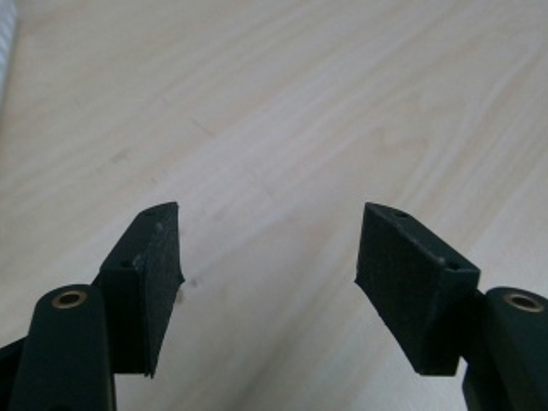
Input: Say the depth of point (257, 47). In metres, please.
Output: Around 0.24 metres
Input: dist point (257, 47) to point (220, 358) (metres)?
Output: Around 0.19 metres
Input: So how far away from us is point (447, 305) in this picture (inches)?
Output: Around 3 inches
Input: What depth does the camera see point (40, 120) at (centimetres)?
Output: Around 20 centimetres
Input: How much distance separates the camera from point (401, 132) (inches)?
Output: Around 8 inches
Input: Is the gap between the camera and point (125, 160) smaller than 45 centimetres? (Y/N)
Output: Y
